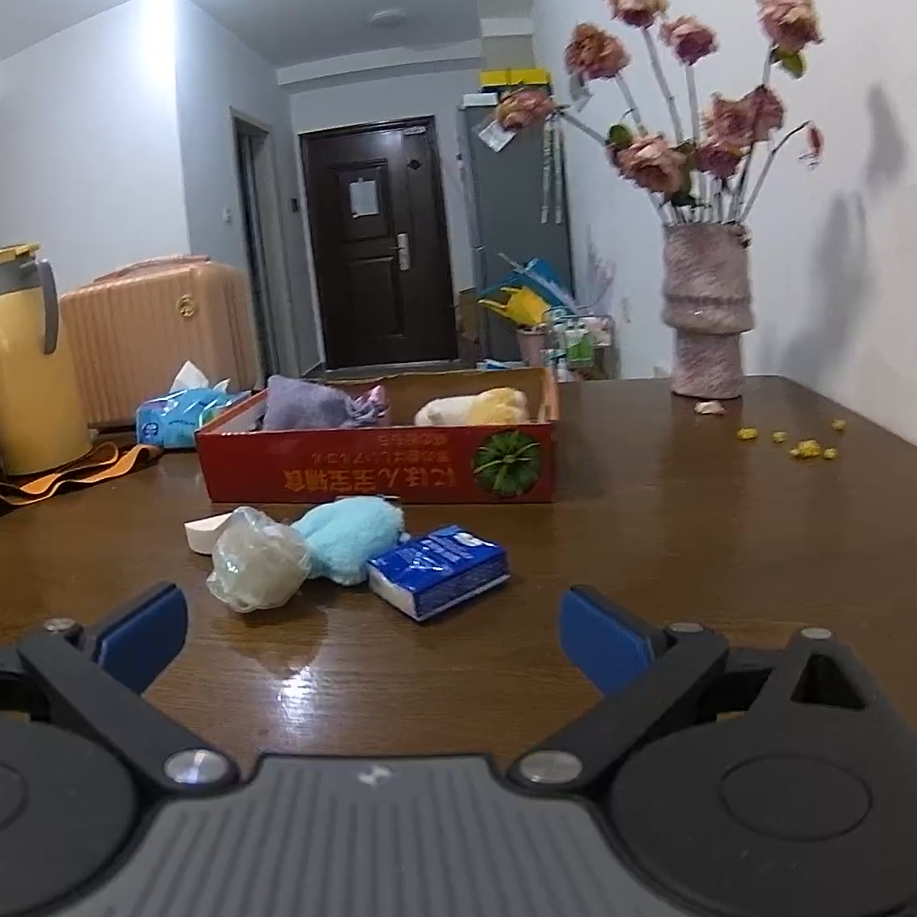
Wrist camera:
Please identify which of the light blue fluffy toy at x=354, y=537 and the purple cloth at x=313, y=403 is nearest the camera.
I'd say the light blue fluffy toy.
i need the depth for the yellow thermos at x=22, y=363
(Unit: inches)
27.1 inches or so.
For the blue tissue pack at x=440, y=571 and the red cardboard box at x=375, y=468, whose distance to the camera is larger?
The red cardboard box, it's more distant.
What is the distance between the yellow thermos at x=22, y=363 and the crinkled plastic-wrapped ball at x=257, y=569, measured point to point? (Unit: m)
Best guess: 0.544 meters.
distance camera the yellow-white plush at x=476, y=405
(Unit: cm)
About 61.3 centimeters from the camera.
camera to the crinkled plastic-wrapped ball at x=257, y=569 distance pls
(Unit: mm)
Around 363 millimeters.
